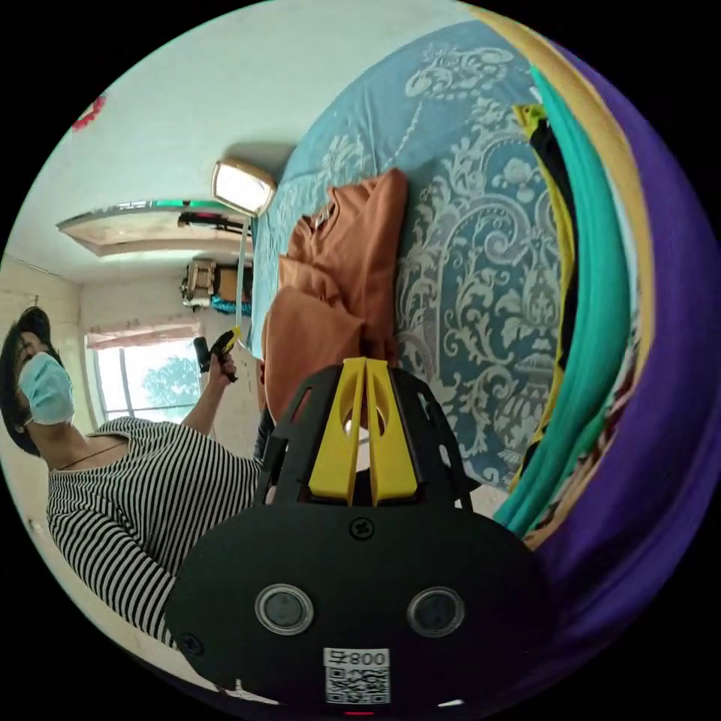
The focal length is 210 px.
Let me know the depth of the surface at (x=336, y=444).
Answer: 7.1 centimetres
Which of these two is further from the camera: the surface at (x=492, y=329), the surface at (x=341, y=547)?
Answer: The surface at (x=492, y=329)
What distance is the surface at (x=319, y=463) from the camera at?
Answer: 6.6 centimetres
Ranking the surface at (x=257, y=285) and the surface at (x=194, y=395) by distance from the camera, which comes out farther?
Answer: The surface at (x=194, y=395)
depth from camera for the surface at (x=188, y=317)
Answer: 236.2 centimetres
